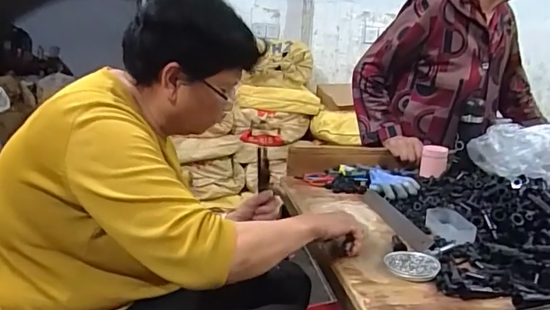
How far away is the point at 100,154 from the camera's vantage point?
668 mm

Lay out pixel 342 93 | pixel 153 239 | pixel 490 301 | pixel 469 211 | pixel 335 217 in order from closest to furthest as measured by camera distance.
pixel 153 239, pixel 490 301, pixel 335 217, pixel 469 211, pixel 342 93

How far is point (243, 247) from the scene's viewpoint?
646 millimetres

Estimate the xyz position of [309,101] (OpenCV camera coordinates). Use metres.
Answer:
(0.170, -0.262, 2.317)

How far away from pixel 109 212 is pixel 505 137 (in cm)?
88.4

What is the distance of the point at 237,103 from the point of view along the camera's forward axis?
2.32 meters

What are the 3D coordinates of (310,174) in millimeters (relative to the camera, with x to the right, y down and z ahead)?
(94, 51, 1254)

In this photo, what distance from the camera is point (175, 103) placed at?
782 millimetres

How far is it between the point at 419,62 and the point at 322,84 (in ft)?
3.90

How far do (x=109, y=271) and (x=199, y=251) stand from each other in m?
0.23

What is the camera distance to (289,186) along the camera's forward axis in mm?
1198

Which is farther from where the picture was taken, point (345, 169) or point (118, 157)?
point (345, 169)

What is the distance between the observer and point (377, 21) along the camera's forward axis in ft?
8.25

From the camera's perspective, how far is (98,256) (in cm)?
74.1

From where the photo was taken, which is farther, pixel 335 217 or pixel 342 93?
pixel 342 93

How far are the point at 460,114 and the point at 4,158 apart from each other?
1070 mm

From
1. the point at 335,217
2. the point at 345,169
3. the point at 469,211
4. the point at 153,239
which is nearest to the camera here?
the point at 153,239

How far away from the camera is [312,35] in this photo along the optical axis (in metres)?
2.65

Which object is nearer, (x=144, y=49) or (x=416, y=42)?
(x=144, y=49)

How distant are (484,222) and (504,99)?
674mm

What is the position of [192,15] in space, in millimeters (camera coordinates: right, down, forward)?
(-131, -222, 751)

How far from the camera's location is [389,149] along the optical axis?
1.27 m

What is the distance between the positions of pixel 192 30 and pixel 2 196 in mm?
394
